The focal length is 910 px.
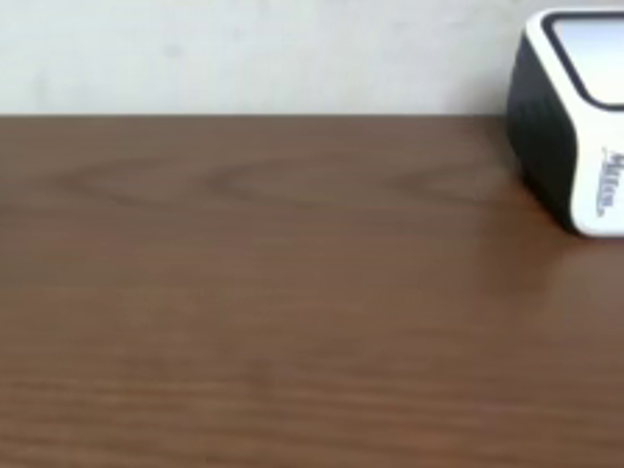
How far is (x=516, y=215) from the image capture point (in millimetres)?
537

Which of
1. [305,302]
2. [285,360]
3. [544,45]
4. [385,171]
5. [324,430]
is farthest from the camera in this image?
[385,171]

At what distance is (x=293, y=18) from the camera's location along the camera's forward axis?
61.0cm

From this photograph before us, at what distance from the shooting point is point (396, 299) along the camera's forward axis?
0.451 meters

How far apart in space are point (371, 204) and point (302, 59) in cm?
14.4

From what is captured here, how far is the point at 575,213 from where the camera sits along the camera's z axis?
0.514 meters

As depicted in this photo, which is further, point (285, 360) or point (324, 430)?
point (285, 360)

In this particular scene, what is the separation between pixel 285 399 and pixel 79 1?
0.327 metres

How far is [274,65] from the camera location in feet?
2.050

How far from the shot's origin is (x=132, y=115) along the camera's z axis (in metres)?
0.619

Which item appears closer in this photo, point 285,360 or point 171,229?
point 285,360

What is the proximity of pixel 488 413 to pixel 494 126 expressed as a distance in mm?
305

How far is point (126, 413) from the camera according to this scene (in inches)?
14.09

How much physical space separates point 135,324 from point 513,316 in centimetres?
17.7

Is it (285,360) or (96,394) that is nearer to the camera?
(96,394)

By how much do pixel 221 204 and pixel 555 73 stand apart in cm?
18.7

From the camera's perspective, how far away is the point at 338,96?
64.4 cm

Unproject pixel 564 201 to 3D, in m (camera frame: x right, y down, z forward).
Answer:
(0.130, -0.017, 0.521)

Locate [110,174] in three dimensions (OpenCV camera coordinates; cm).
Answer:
(-12.3, -3.7, 54.0)

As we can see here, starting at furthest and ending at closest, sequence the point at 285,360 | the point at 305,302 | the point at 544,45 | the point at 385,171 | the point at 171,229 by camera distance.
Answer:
the point at 385,171 > the point at 544,45 > the point at 171,229 > the point at 305,302 > the point at 285,360

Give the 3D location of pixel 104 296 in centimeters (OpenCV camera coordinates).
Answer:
(-10.0, 3.0, 42.7)

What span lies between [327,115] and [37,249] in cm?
25.7

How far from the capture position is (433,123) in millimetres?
641
